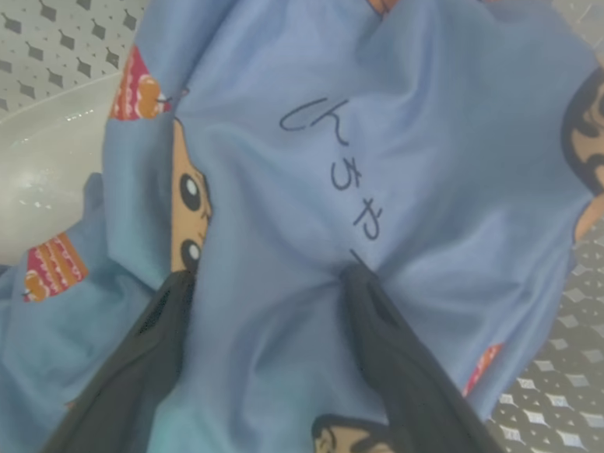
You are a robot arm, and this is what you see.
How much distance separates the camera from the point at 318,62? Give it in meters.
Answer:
That's 0.103 meters.
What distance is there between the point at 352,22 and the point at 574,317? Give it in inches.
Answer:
About 5.9 inches.
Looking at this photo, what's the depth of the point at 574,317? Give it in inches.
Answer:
Around 6.4 inches.
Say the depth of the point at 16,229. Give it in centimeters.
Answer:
Roughly 14.5 centimeters.
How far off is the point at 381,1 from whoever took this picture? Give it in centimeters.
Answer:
10.3 centimeters from the camera.
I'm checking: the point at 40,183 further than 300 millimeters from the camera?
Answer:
no
